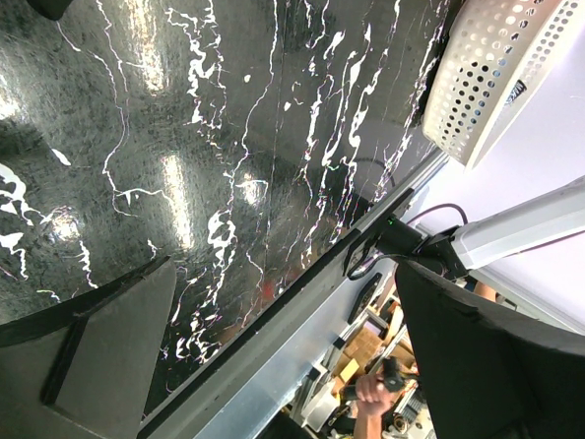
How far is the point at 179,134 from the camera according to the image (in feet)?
0.630

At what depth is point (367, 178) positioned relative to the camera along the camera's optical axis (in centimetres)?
47.4

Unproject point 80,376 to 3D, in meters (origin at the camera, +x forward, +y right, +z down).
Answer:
(0.081, -0.045, 0.033)

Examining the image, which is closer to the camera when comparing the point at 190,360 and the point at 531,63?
the point at 190,360

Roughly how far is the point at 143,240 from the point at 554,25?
2.263 feet

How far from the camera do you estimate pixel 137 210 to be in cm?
19.8

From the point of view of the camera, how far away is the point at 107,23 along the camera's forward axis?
0.135 metres

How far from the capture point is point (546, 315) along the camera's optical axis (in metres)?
0.818

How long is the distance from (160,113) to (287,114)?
102 mm

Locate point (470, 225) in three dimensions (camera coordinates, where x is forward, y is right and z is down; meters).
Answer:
(0.563, 0.261, 0.009)

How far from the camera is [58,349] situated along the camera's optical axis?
7.3 cm

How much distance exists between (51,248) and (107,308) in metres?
0.100

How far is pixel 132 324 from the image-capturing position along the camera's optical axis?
0.107m

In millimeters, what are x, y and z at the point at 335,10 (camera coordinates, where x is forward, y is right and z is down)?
(235, 26, -129)

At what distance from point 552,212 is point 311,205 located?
0.317m

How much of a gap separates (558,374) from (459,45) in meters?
0.419

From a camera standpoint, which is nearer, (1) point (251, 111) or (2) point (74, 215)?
(2) point (74, 215)

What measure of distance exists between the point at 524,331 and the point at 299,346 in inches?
25.31

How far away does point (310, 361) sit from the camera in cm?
87.3

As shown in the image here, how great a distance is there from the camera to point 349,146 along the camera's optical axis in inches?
14.50

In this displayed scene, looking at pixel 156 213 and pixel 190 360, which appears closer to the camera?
pixel 156 213

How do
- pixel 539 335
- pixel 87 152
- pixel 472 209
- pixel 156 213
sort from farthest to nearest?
1. pixel 472 209
2. pixel 156 213
3. pixel 87 152
4. pixel 539 335

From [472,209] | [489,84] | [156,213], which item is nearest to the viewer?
[156,213]
